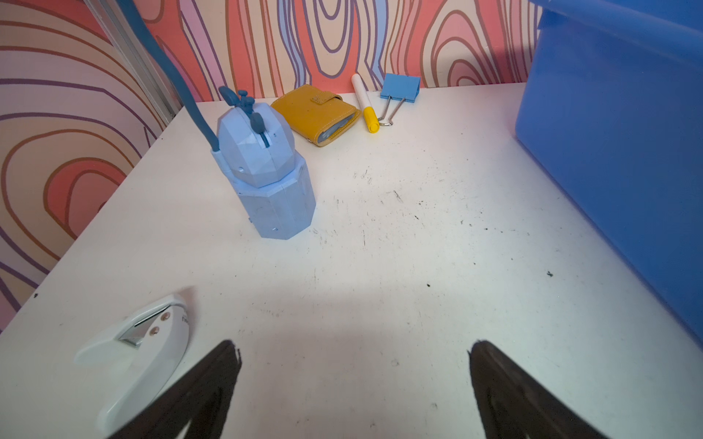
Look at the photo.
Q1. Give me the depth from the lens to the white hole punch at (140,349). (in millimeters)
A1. 147 millimeters.

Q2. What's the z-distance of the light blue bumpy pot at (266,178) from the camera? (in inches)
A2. 6.8 inches.

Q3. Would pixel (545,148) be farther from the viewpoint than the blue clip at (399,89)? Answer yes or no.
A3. No.

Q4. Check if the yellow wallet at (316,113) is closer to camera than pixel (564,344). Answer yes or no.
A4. No.

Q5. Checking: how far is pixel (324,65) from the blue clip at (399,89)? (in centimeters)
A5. 12.7 centimeters.

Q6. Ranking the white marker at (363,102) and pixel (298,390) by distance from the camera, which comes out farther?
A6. The white marker at (363,102).

